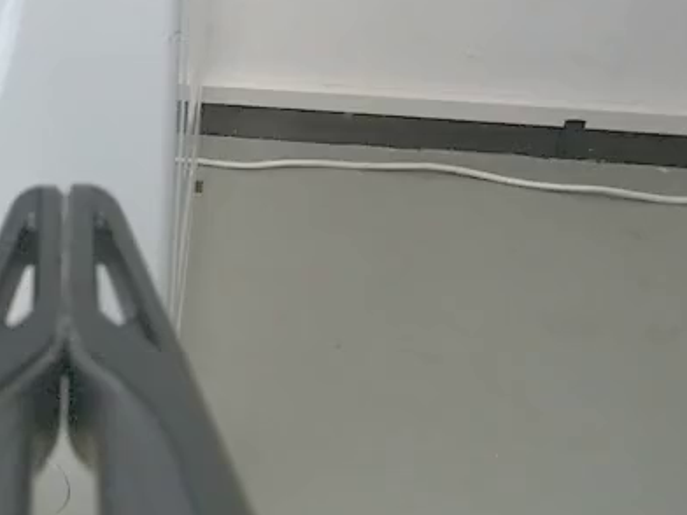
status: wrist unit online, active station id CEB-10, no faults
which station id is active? the active station id is CEB-10.
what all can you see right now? a grey gripper, a grey floor, a pale cable, a dark strip along the base of a white wall, and a smooth white surface on the left.
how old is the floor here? can't tell from a photo
I need the actual distance from the spot at 219,375 to the spot at 474,272, not the on-screen one. Somewhere around 278 mm.
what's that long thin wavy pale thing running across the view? it looks like a cable or cord lying along the floor.
